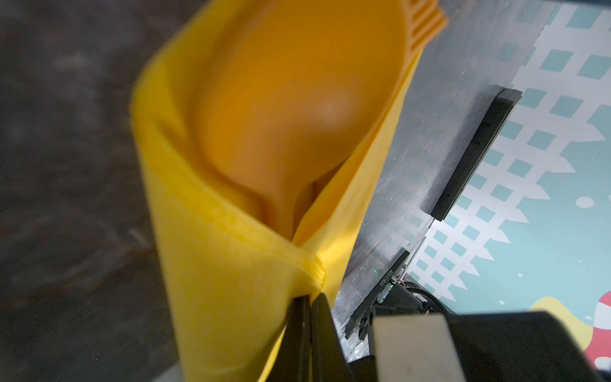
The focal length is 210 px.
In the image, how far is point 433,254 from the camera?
63.4cm

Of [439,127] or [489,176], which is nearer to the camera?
[439,127]

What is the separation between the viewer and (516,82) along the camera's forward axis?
0.420 metres

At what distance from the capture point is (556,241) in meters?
0.438

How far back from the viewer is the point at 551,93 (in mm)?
392

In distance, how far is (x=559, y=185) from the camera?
0.414 metres

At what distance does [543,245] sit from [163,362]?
0.672 meters

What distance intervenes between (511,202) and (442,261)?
9.24 inches

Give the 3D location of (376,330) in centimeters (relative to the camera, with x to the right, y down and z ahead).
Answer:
(2.0, 4.0, 6.3)

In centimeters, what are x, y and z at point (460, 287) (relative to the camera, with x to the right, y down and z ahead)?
(42.7, 27.4, 60.4)

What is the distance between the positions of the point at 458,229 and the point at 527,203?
152mm

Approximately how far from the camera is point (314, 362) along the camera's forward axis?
0.063 m

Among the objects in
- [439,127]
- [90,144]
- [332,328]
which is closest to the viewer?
[90,144]

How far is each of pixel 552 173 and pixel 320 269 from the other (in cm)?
57.7

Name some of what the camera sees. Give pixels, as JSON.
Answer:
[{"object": "spoon", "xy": [291, 109]}]

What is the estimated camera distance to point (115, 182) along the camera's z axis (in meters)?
0.035

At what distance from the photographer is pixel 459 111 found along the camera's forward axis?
0.192 m

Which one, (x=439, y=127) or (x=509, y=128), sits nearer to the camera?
(x=439, y=127)
